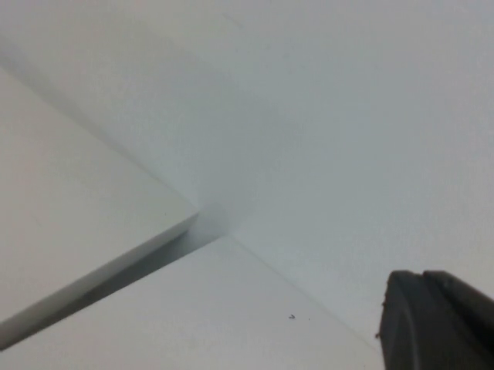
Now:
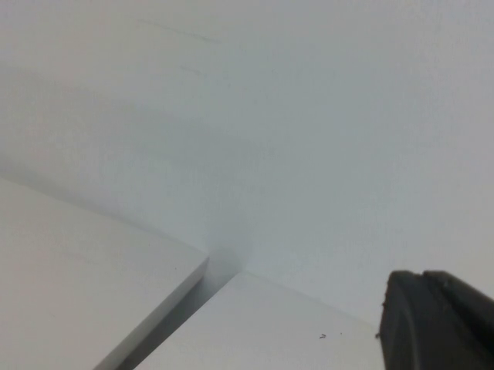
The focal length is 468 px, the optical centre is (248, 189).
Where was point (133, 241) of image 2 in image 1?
[129, 176]
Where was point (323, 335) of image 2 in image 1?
[292, 316]
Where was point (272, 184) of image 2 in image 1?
[284, 158]
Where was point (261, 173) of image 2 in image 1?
[276, 144]
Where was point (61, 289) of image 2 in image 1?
[48, 200]
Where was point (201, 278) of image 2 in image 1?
[186, 231]
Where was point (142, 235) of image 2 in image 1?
[139, 173]
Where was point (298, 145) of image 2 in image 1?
[322, 126]
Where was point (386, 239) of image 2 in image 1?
[380, 243]
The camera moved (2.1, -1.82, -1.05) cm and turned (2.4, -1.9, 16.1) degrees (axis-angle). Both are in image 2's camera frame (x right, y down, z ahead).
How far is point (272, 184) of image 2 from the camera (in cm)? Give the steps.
In image 1: (284, 158)
Lens distortion: small
With the camera's turn undone = (284, 158) rotated by (-2.4, 1.9, -16.1) degrees = (292, 166)
Shift in x = 292 - 272 = 20 px
Pixels from centre = 292 - 248 = 44 px
Depth = (focal length · move right - pixels from centre · move ahead) / shift = (468 · 2.1 - 44 · (-1.05)) / 20 = (982.8 - (-46.2)) / 20 = 1029 / 20 = 51.5 cm
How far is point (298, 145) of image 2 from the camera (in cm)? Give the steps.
In image 1: (322, 126)
Lens distortion: small
With the camera's turn undone = (322, 126) rotated by (-2.4, 1.9, -16.1) degrees = (320, 125)
Shift in x = 320 - 298 = 22 px
Pixels from centre = 320 - 248 = 72 px
Depth = (focal length · move right - pixels from centre · move ahead) / shift = (468 · 2.1 - 72 · (-1.05)) / 22 = (982.8 - (-75.6)) / 22 = 1058.4 / 22 = 48.1 cm
